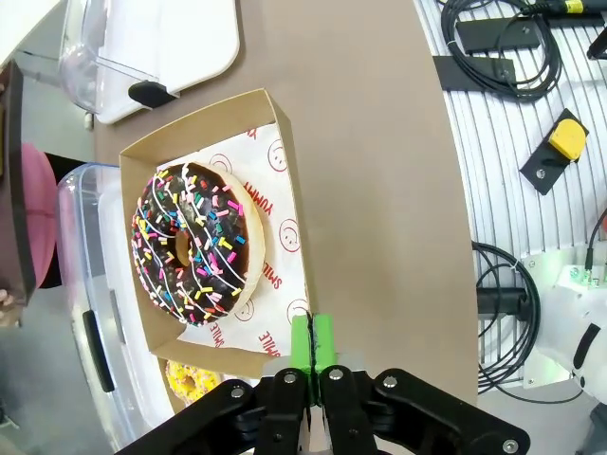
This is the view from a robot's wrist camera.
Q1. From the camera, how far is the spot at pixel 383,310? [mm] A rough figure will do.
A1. The spot at pixel 383,310 has a depth from the camera of 409 millimeters.

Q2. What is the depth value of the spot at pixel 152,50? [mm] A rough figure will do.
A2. The camera is separated from the spot at pixel 152,50 by 499 millimeters.

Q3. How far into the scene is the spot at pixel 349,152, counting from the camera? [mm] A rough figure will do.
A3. From where the picture was taken, the spot at pixel 349,152 is about 414 millimeters away.

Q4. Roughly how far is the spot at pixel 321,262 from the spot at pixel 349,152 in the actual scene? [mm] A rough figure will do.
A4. The spot at pixel 321,262 and the spot at pixel 349,152 sit about 141 millimeters from each other.

